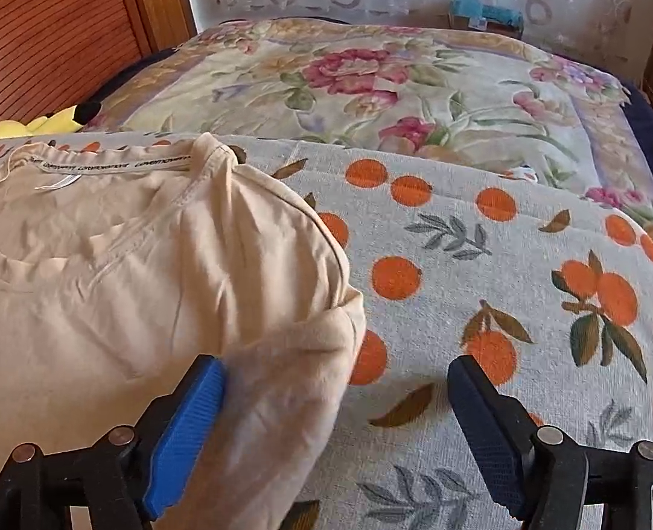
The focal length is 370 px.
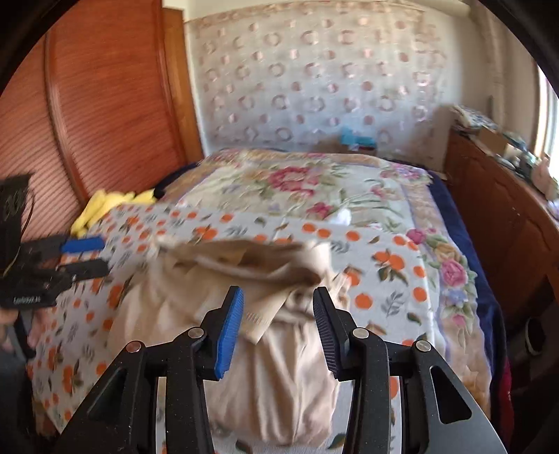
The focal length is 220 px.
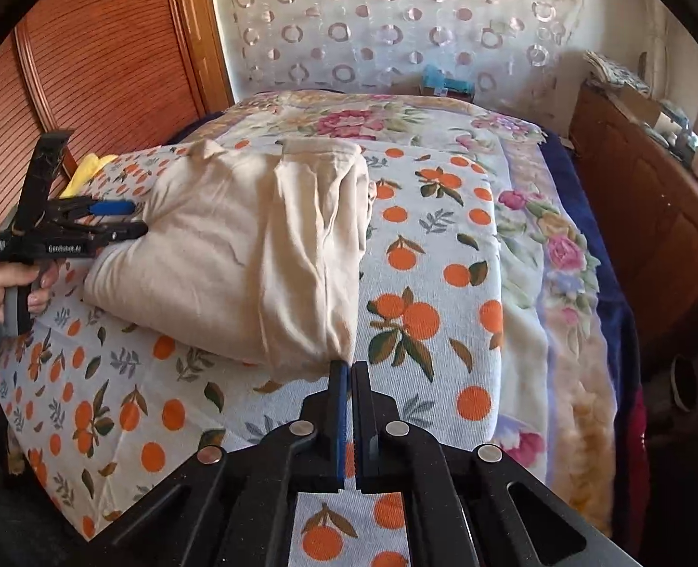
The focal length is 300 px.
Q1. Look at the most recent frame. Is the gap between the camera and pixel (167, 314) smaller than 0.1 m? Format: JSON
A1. {"estimate": false}

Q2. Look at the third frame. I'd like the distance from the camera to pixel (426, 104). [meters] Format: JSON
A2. {"estimate_m": 1.013}

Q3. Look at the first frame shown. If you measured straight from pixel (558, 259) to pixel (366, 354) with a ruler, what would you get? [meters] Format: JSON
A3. {"estimate_m": 0.096}

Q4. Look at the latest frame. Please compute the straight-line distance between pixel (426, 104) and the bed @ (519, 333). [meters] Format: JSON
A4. {"estimate_m": 0.982}

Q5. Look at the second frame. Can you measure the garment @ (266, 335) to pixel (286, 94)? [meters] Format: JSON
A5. {"estimate_m": 1.901}

